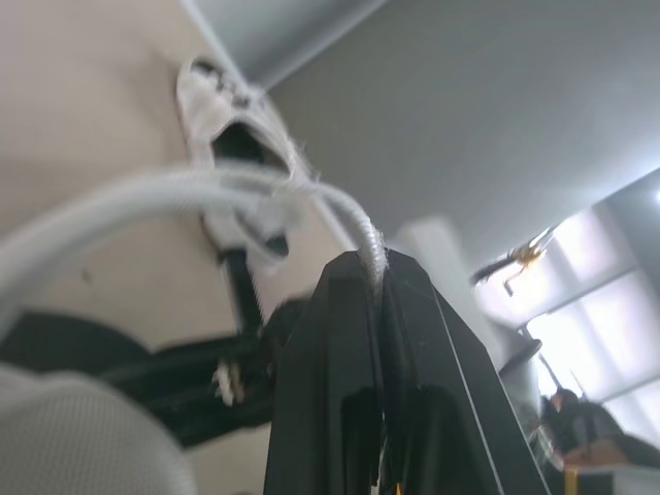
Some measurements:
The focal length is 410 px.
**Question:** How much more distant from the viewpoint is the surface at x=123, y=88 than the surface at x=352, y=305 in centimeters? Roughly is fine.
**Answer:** 27

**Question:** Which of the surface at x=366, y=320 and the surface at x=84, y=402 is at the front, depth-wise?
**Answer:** surface at x=366, y=320

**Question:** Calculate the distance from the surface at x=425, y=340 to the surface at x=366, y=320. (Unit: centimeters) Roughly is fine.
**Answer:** 1

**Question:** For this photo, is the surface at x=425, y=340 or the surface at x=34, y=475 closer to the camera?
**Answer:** surface at x=425, y=340

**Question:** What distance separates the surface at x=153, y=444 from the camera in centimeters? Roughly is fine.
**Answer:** 11

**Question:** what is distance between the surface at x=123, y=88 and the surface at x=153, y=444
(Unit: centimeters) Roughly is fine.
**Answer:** 33

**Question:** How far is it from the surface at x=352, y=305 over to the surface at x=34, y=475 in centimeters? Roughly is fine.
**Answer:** 8

